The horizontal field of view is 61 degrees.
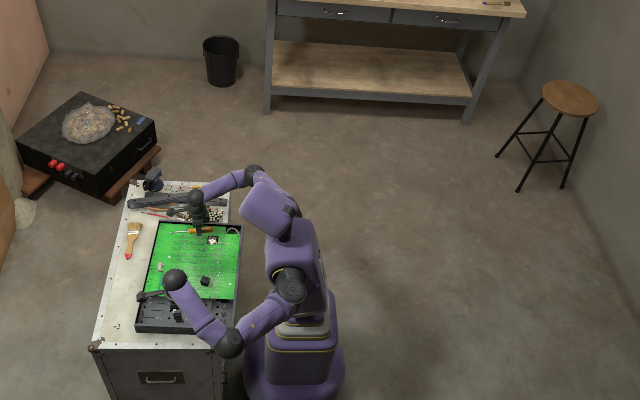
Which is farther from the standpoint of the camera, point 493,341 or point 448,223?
point 448,223

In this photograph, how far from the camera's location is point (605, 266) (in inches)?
118.81

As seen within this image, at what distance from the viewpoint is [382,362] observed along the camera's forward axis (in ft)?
8.125

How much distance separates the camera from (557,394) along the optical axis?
8.101 ft

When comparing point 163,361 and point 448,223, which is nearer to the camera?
point 163,361

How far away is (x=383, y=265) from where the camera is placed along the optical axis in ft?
9.340

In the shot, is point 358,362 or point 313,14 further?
point 313,14

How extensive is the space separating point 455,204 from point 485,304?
26.76 inches

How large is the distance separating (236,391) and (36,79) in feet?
8.243

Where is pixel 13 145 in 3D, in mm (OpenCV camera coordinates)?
(-1574, -280, 2781)

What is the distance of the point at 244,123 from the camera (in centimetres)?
348.0

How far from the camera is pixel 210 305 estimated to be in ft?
6.335

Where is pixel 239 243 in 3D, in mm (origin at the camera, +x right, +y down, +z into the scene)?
(-310, 168, 2087)

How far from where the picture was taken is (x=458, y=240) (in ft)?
9.916

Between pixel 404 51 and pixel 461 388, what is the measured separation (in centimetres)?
234.6

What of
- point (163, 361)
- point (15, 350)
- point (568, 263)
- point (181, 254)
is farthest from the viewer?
point (568, 263)

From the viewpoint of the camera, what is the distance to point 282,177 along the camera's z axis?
3195mm

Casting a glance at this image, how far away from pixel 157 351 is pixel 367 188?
5.622 ft

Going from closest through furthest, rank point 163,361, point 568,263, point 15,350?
point 163,361, point 15,350, point 568,263

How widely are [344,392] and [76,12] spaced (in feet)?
9.616

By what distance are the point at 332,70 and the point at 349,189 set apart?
0.876 metres

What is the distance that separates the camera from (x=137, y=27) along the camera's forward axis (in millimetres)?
3655

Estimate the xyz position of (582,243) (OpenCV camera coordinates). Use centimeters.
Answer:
(150.9, 25.0, 311.5)
